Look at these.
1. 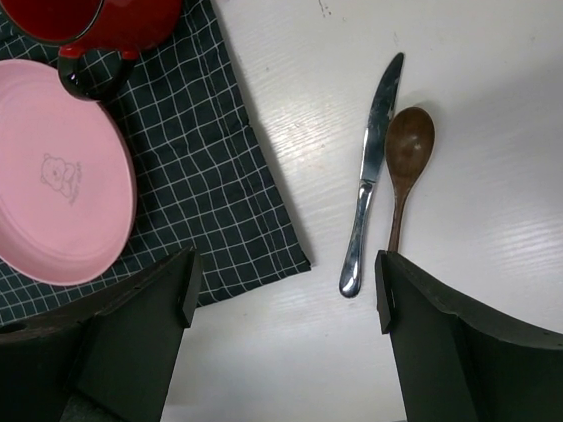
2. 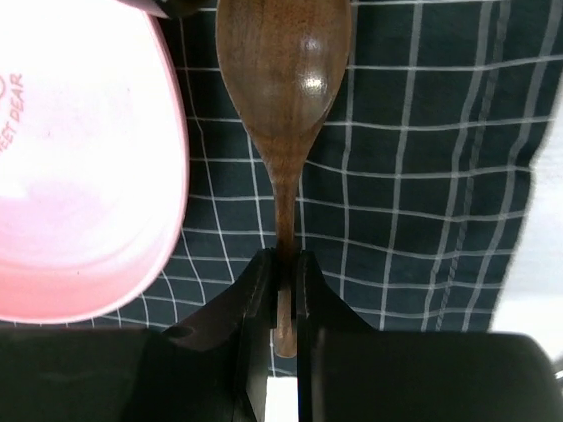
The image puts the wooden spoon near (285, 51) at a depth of 3.8 inches.
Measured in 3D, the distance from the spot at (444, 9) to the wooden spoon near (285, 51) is 1.7 inches.
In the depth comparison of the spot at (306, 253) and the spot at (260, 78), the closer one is the spot at (260, 78).
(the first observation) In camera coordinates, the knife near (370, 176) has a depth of 11.3 inches.
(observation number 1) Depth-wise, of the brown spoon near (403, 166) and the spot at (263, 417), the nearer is the brown spoon near (403, 166).
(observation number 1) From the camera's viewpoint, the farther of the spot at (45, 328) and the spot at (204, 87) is the spot at (204, 87).
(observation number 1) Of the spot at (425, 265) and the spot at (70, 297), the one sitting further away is the spot at (70, 297).
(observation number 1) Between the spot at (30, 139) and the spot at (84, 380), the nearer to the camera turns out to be the spot at (84, 380).
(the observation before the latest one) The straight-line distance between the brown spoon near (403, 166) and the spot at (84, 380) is 9.2 inches.
